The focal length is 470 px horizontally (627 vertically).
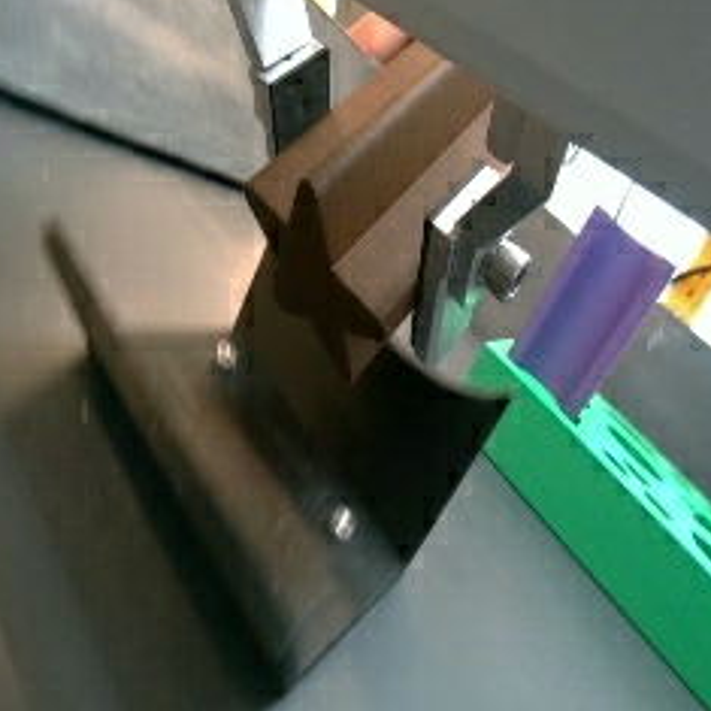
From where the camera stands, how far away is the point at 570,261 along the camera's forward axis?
34.0 centimetres

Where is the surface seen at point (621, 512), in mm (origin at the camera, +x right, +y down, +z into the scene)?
(171, 76, 306)

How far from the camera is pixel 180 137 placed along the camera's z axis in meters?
0.36

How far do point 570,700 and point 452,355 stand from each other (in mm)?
295

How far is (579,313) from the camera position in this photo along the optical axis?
344 mm

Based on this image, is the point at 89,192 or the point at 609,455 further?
the point at 609,455

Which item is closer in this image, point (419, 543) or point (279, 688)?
point (279, 688)

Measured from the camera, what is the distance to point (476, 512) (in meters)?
0.28

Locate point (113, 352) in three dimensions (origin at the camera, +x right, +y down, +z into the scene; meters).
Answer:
(-0.065, -0.001, 0.124)

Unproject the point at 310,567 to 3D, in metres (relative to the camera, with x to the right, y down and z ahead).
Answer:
(-0.015, 0.054, 0.159)

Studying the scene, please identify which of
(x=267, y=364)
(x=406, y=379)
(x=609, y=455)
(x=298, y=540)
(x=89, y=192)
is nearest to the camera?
(x=298, y=540)

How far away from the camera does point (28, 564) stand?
11.3 cm

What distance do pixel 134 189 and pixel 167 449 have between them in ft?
0.73

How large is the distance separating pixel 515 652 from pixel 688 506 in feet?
0.86

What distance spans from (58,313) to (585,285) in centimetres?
32.4

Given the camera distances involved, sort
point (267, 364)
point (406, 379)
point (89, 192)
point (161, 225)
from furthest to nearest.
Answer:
point (161, 225) → point (89, 192) → point (267, 364) → point (406, 379)

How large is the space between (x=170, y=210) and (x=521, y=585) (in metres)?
0.27

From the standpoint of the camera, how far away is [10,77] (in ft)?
0.86

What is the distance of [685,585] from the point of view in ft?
0.95

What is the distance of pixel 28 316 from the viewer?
0.17 meters

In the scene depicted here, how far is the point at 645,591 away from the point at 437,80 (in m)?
0.29

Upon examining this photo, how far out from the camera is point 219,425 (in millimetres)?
179

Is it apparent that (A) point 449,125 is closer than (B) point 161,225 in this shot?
Yes
